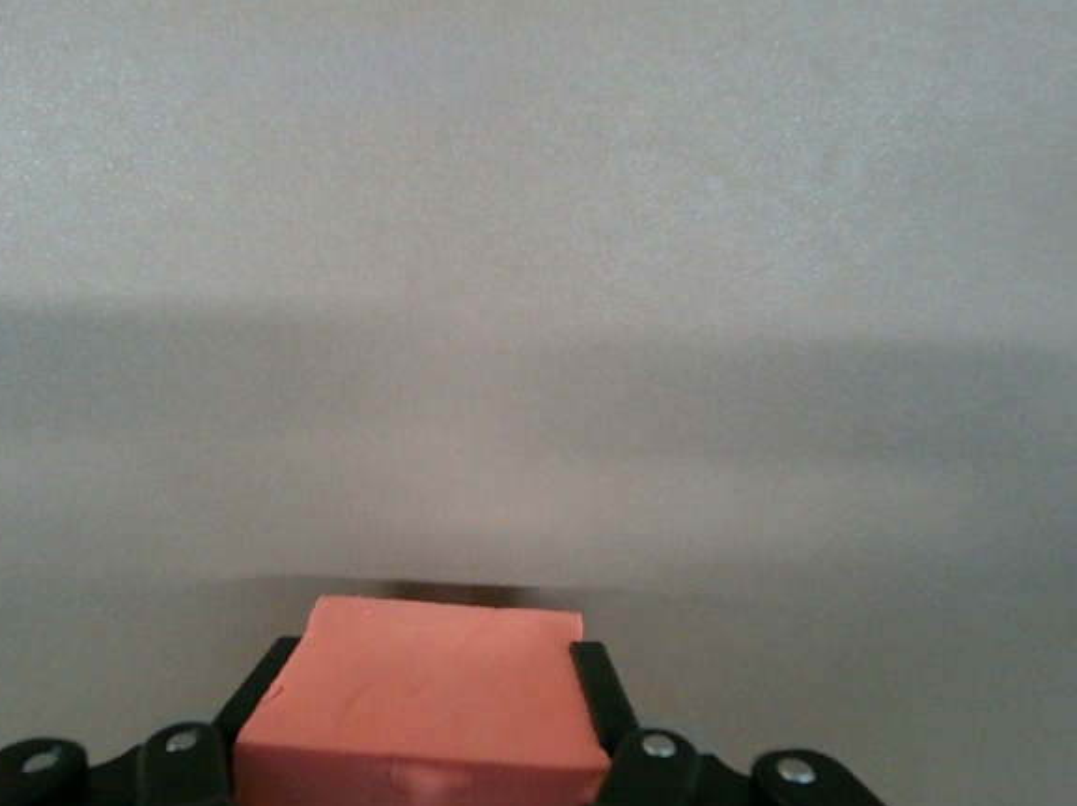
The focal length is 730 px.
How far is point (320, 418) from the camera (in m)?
0.175
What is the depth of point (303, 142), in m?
0.162
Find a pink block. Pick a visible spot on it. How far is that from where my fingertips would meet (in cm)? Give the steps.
Where the fingertips would meet: at (440, 695), depth ≈ 16.4 cm
Pink block: at (424, 732), depth ≈ 11.8 cm
Ahead = object depth - fingertip depth = 11.8 - 16.4 = -4.6 cm
Right of the fingertips ≈ 0.0 cm
Down from the fingertips ≈ -1.1 cm
Distance = sqrt(ahead^2 + right^2 + down^2) = sqrt((-4.6)^2 + 0.0^2 + (-1.1)^2) = 4.7 cm
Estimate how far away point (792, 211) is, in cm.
16.7
